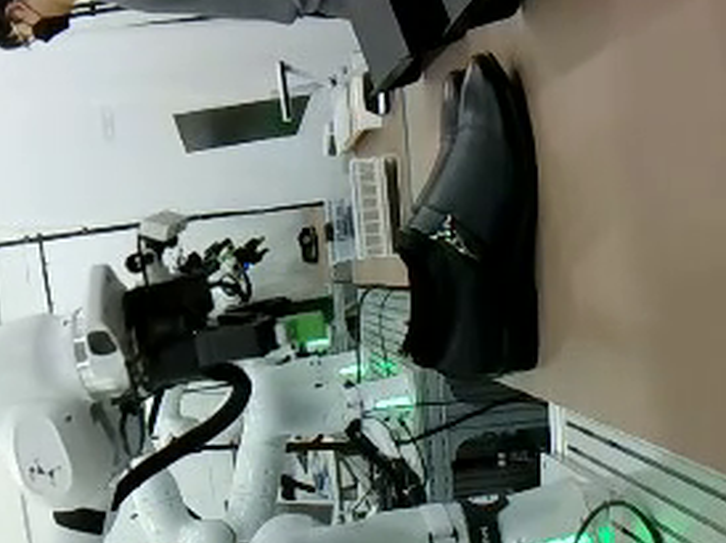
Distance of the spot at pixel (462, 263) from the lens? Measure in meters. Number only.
0.77
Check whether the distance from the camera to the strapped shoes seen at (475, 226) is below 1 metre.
yes
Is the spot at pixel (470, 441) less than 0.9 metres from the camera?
no
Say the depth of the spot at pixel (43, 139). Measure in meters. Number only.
4.63
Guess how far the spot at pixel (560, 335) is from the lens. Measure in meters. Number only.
0.74
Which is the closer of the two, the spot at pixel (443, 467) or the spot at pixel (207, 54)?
spot at pixel (443, 467)
